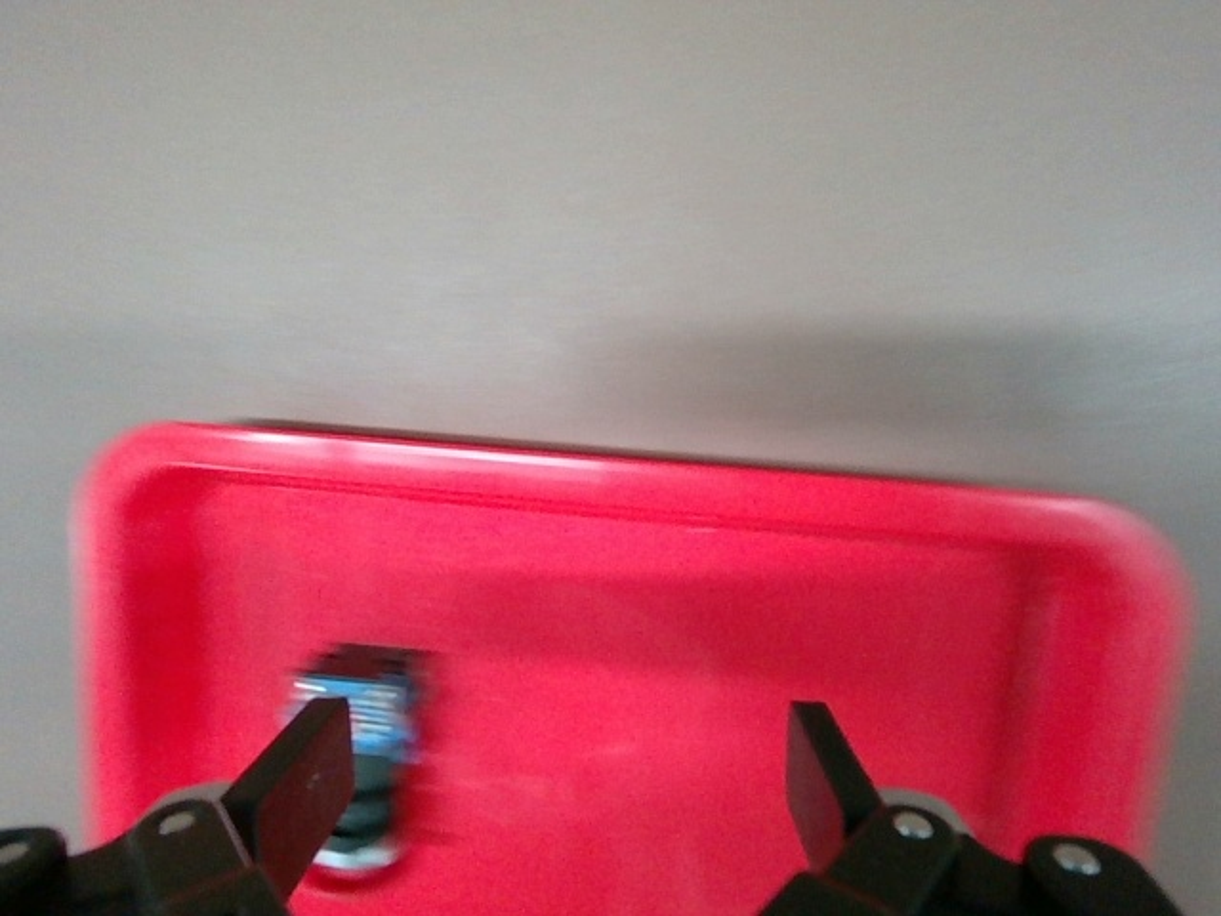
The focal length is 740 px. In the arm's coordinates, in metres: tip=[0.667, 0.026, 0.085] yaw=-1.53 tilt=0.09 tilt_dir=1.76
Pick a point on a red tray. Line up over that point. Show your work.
Red tray: at (624, 615)
Going straight down, the gripper lands at: (609, 622)
Error right in the picture ≈ 0.005 m
Error up in the picture ≈ 0.003 m
Picture right, in the arm's axes = (cos(yaw), sin(yaw)) = (cos(-1.53), sin(-1.53)) = (0.041, -0.999)
Picture up, in the arm's axes = (-sin(yaw), cos(yaw)) = (0.999, 0.041)
Move = error right × picture right + error up × picture up = 0.005 × (0.041, -0.999) + 0.003 × (0.999, 0.041) = (0.003, -0.005) m
New position = tip + move = (0.667, 0.026) + (0.003, -0.005) = (0.670, 0.021) m
Distance to move = √(0.003² + (-0.005)²) = 0.006 m
Lined up already (within 0.02 m)? 0.006 < 0.02, so yes
